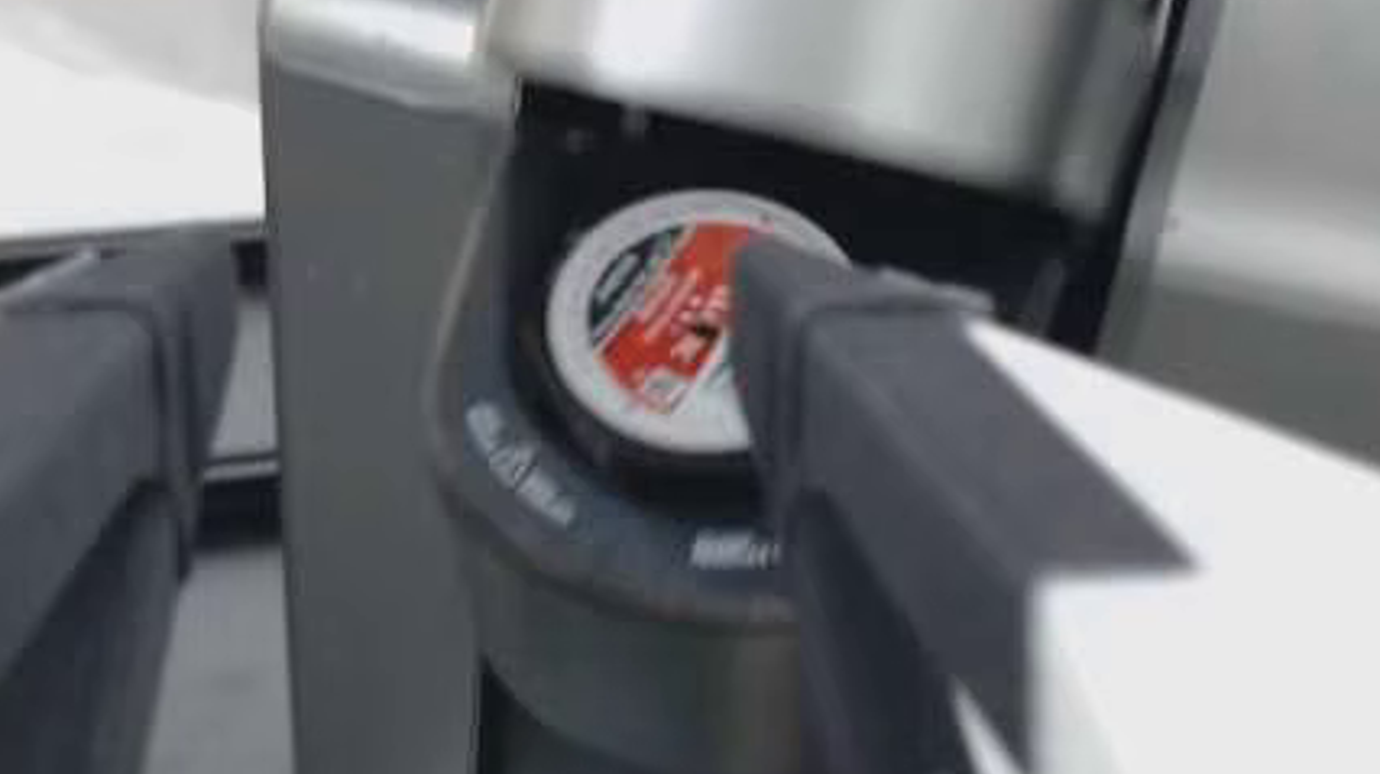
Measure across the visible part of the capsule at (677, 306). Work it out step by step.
Real span ≈ 4.1 cm
Edges: (612, 431), (737, 193)
Apparent span = √((737 - 612)² + (431 - 193)²) = 269 px
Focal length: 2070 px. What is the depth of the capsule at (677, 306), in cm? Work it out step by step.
Distance from the camera = focal length · real span / apparent span = 2070 · 4.1 / 269 = 31.6 cm
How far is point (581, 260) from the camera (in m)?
0.318
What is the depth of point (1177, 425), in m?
0.084
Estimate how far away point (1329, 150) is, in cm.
37.6
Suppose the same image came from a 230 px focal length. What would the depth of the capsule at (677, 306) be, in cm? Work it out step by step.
Distance from the camera = focal length · real span / apparent span = 230 · 4.1 / 269 = 3.5 cm
